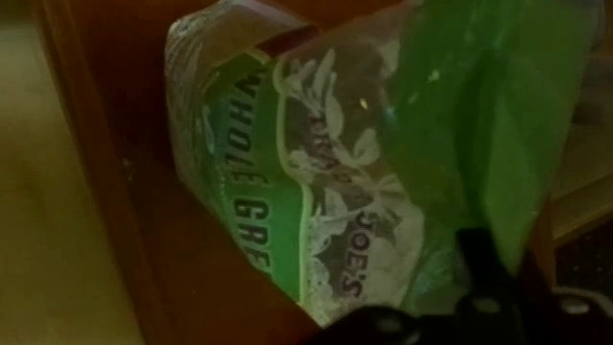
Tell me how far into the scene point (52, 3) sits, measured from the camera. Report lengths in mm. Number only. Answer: 298
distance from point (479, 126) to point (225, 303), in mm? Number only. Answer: 244
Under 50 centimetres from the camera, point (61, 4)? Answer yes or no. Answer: Yes
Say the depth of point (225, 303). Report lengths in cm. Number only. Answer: 36.3
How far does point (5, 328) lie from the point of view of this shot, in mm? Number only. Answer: 470
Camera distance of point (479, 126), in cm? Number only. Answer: 14.6
